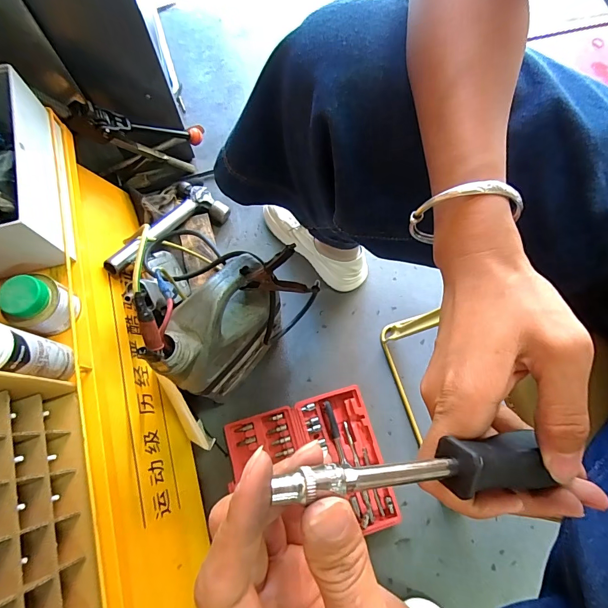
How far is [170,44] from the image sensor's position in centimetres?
94.6

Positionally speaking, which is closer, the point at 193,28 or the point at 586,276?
the point at 586,276

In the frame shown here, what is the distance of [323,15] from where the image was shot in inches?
10.88

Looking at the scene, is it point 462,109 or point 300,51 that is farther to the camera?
point 300,51

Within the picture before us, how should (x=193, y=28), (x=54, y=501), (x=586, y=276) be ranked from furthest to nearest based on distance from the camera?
(x=193, y=28) > (x=54, y=501) > (x=586, y=276)

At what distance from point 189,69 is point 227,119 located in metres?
0.198

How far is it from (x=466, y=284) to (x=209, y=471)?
0.634 m

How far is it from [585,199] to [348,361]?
494 mm

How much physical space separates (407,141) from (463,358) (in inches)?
7.98

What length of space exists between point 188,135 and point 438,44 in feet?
2.066

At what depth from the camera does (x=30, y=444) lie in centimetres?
37.4

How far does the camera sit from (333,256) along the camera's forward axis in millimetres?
698

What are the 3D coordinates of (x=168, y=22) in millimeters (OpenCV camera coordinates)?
(-365, -754, 967)

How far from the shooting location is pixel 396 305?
770 mm

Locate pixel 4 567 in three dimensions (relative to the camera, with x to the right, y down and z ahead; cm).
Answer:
(-25.6, 22.5, 31.4)

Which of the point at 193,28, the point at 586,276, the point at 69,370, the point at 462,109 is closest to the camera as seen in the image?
the point at 462,109

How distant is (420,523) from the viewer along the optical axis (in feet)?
2.127

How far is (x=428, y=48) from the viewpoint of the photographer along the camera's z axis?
0.227 metres

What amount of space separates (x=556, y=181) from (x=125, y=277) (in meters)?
0.644

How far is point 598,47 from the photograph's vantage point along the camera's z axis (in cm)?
102.1

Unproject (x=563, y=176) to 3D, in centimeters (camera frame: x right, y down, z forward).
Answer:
(21.8, -10.7, 30.6)

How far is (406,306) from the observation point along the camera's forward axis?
2.513 feet

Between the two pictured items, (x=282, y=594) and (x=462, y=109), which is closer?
(x=282, y=594)
